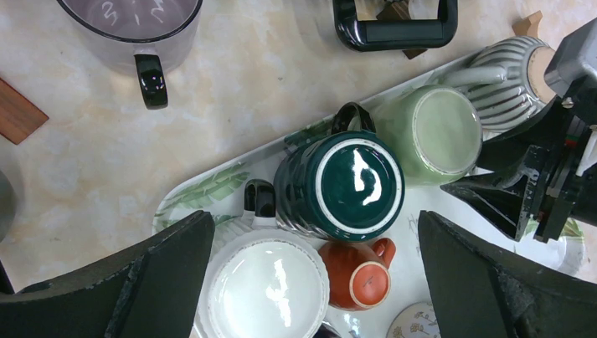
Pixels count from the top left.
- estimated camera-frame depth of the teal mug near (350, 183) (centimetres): 25.9
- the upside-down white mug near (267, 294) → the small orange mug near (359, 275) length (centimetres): 9.3
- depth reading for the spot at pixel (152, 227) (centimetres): 28.2
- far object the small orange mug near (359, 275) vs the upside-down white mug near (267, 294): small orange mug
